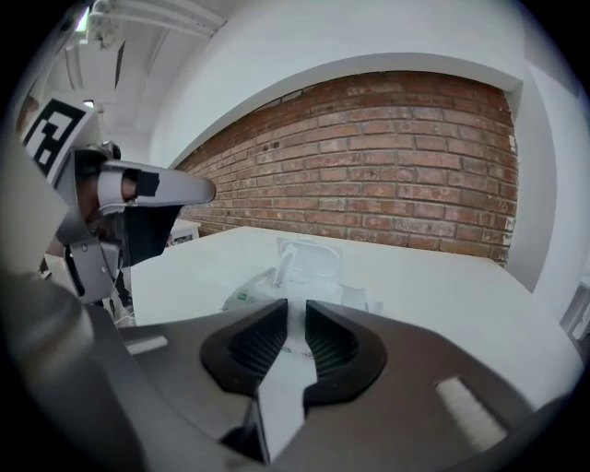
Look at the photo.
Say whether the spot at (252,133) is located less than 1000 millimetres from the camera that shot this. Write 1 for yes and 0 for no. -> 1
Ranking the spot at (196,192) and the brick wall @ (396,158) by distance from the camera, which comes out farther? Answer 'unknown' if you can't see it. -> The brick wall @ (396,158)
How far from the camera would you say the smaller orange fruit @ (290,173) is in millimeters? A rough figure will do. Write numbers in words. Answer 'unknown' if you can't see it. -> unknown
